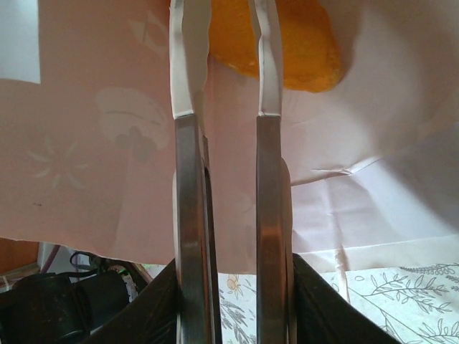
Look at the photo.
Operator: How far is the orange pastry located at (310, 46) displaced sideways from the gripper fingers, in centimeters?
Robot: right by 5.0
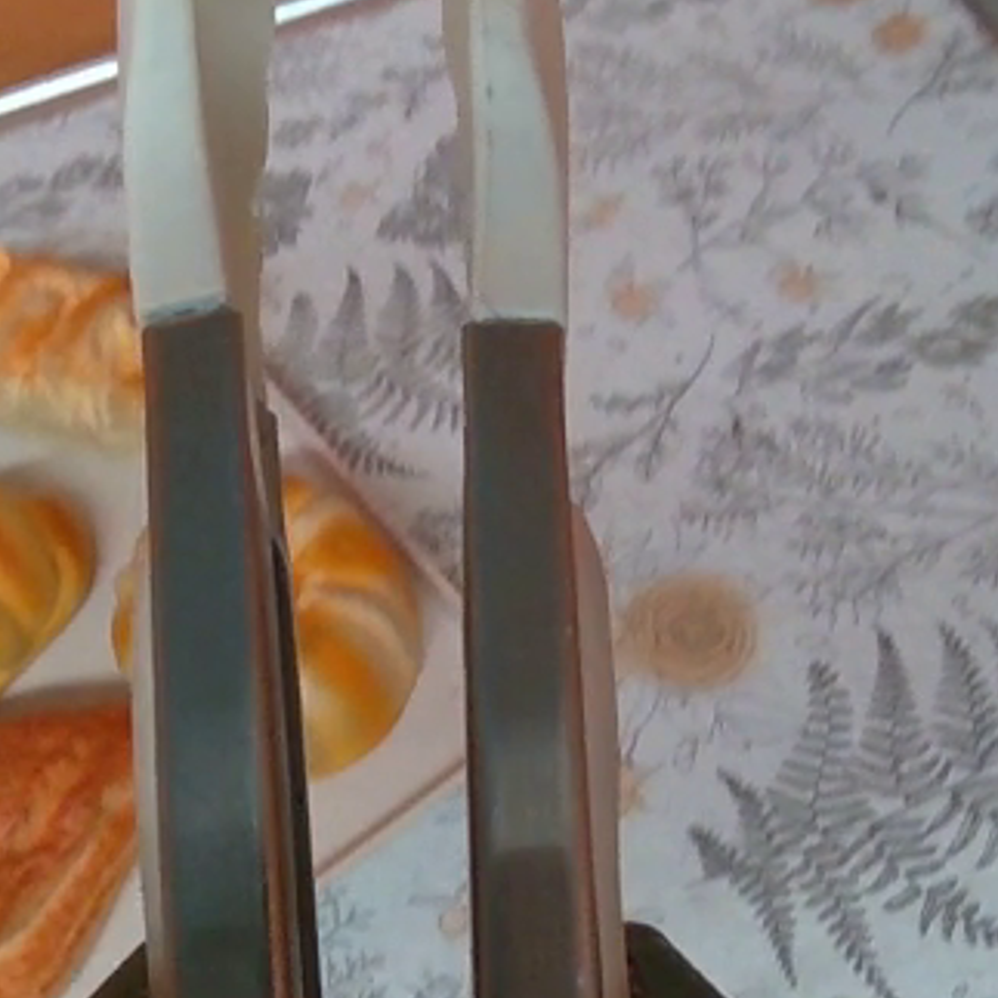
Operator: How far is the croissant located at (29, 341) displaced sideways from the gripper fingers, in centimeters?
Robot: left by 11.8
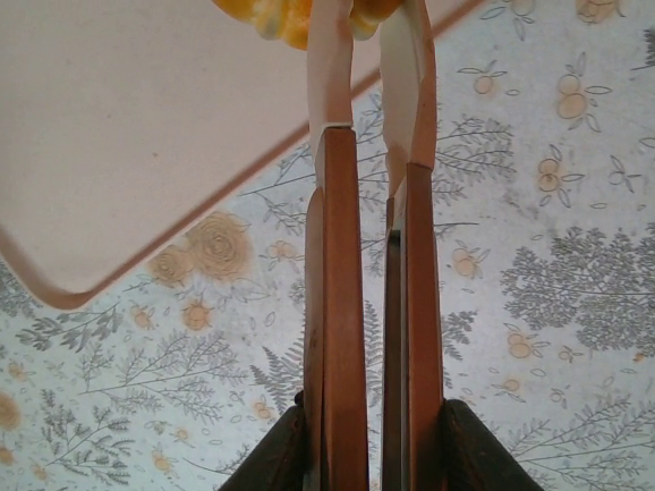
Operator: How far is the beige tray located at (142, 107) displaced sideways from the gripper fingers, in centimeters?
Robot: left by 13.1
